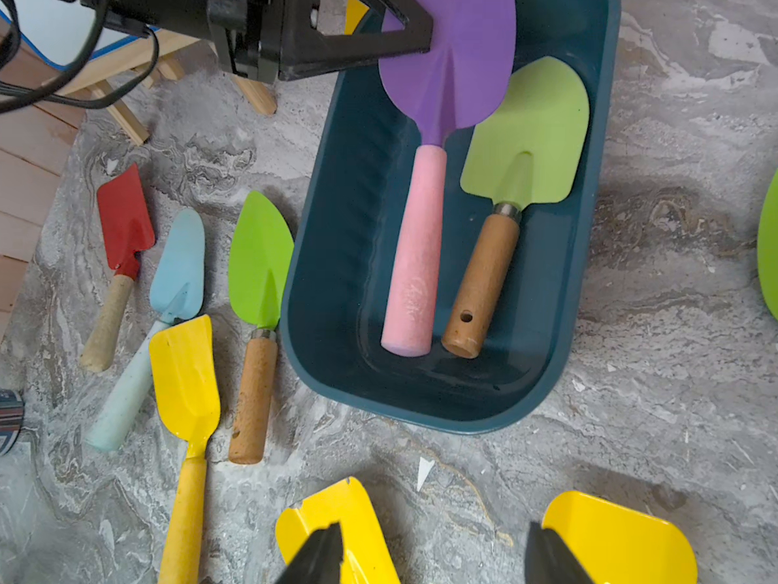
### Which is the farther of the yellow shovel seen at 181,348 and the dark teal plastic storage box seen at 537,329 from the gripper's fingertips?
the yellow shovel

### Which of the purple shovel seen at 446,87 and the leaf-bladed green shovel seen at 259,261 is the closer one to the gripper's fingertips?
the purple shovel

